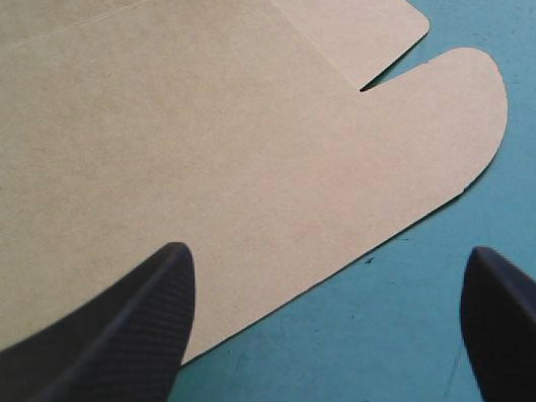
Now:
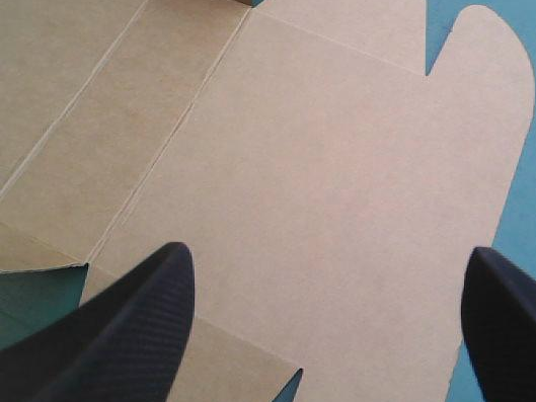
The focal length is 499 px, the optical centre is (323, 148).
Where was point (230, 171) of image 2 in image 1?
[157, 111]
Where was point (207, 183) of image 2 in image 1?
[126, 126]
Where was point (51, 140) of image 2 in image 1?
out of view
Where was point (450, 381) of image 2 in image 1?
hidden
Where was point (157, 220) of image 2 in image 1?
[57, 171]
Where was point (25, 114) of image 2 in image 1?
out of view
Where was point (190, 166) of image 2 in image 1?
[105, 111]
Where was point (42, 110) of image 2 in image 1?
out of view
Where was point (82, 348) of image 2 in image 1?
on the gripper
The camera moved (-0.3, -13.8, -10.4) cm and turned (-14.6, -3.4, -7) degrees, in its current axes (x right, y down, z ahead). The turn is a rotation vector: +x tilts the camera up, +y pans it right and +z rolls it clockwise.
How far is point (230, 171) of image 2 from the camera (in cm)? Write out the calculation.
Match in image 1: (157, 111)
Lens distortion: small
Corrected for the turn = (157, 111) rotated by (14.6, 3.4, 7) degrees = (195, -40)
Parallax in y = -40 - 171 = -211 px
Pixels from centre = -40 - 148 = -188 px
Depth = (focal length × move down - pixels from centre × move ahead) / parallax = (499 × (-13.8) - (-188) × (-10.4)) / (-211) = (-6886.2 - 1955.2) / (-211) = -8841.4 / (-211) = 41.9 cm
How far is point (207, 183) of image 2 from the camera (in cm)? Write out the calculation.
Match in image 1: (126, 126)
Lens distortion: small
Corrected for the turn = (126, 126) rotated by (14.6, 3.4, 7) degrees = (163, -27)
Parallax in y = -27 - 183 = -210 px
Pixels from centre = -27 - 148 = -175 px
Depth = (focal length × move down - pixels from centre × move ahead) / parallax = (499 × (-13.8) - (-175) × (-10.4)) / (-210) = (-6886.2 - 1820) / (-210) = -8706.2 / (-210) = 41.5 cm
